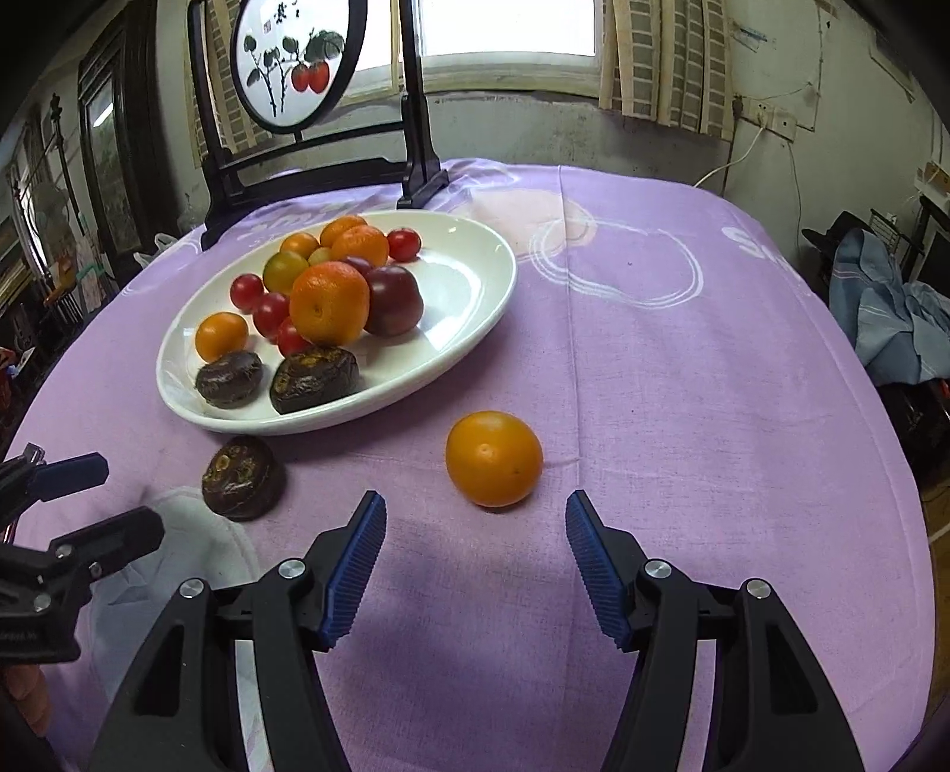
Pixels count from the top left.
I'd like to know the width of the smooth orange at (493, 451).
1. 0.020 metres
2. 0.068 metres
3. 0.123 metres
4. 0.037 metres
4
Along the viewing direction, how far away is the round orange tomato at (222, 333)?
1. 0.688 metres
2. 0.187 metres
3. 0.098 metres
4. 0.359 metres
2
I want to know how far the round orange tomato at (222, 333) is from the smooth orange at (493, 451).
1. 0.185 metres
2. 0.092 metres
3. 0.372 metres
1
